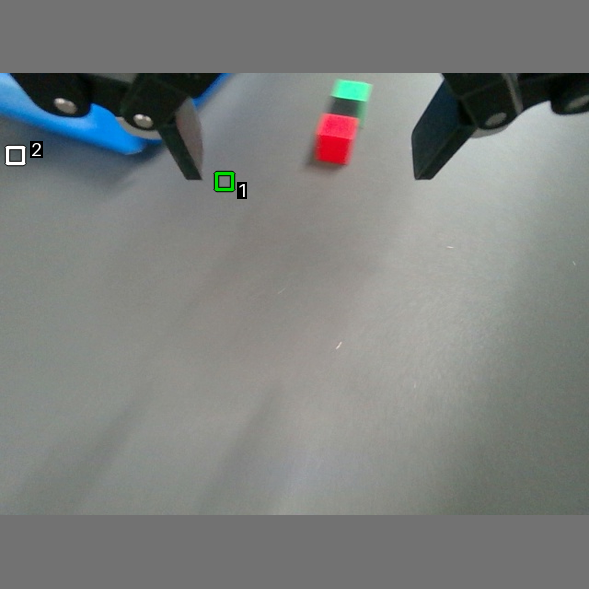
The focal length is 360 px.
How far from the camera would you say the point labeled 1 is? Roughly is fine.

I'd estimate 38 centimetres.

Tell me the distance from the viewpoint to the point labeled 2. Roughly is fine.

It's 42 centimetres away.

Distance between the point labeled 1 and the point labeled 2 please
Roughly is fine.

I get 26 centimetres.

